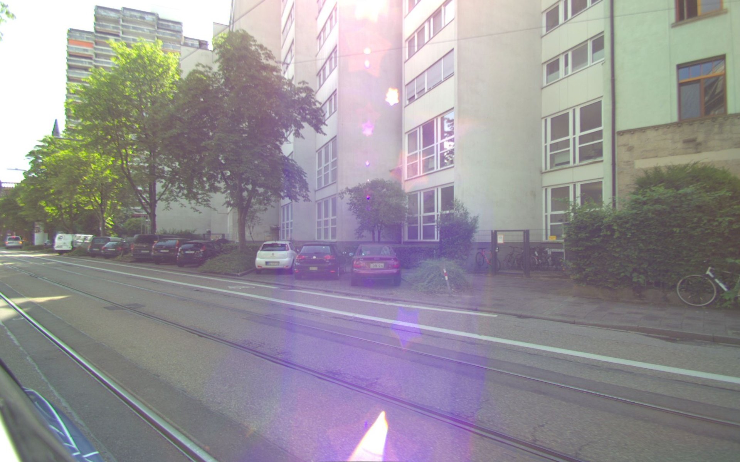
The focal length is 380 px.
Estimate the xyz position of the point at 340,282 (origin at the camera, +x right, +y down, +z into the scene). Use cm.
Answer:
(-88, 186, 1399)

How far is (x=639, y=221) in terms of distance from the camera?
8931mm

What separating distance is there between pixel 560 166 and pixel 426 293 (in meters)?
13.7

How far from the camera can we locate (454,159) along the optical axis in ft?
62.7

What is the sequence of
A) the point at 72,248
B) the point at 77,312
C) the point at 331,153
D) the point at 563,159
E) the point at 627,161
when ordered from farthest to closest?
1. the point at 72,248
2. the point at 331,153
3. the point at 563,159
4. the point at 627,161
5. the point at 77,312

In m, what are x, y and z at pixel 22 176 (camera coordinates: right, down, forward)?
(-40.67, -6.18, 45.82)

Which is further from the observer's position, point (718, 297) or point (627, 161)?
point (627, 161)

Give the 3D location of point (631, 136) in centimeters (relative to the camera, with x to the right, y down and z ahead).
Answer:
(974, -332, 1403)

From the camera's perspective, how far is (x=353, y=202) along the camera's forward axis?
21.5 meters

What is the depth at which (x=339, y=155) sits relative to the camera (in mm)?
24109

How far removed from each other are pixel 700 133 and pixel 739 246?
698cm

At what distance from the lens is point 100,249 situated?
28.7 meters

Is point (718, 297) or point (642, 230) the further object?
point (642, 230)

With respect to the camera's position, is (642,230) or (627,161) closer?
(642,230)

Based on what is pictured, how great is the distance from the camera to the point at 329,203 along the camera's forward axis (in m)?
29.5

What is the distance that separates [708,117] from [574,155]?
21.8ft

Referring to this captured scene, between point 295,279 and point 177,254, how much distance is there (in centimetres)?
903

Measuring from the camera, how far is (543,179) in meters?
20.8

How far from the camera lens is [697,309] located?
7730 millimetres

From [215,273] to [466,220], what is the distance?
11369 millimetres

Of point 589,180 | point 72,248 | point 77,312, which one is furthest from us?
point 72,248

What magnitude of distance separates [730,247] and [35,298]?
15974 mm

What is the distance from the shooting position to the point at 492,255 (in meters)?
15.9
